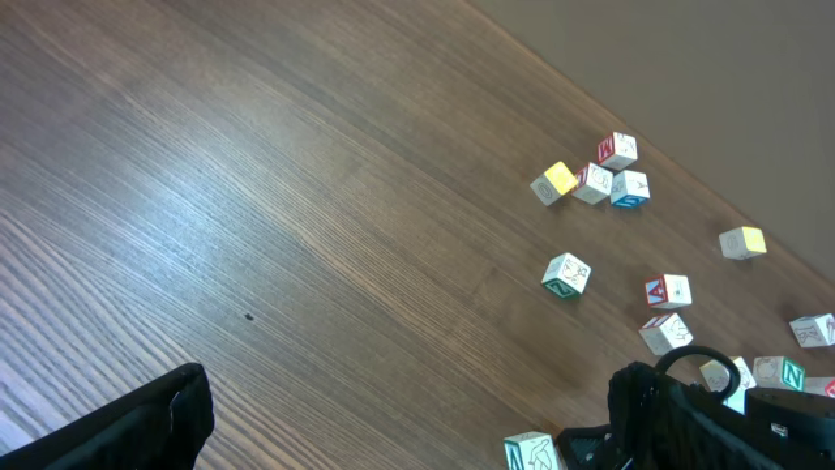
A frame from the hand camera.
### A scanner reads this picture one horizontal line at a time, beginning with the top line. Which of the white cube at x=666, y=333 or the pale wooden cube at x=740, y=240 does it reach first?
the pale wooden cube

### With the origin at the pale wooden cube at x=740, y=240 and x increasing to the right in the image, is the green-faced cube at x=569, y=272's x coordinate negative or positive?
negative

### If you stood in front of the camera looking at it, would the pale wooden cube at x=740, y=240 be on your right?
no

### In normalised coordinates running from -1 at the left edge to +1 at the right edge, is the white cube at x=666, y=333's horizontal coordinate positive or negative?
positive

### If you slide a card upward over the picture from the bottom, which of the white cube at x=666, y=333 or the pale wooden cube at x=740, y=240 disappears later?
the pale wooden cube

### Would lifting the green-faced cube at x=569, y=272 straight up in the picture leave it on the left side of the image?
no

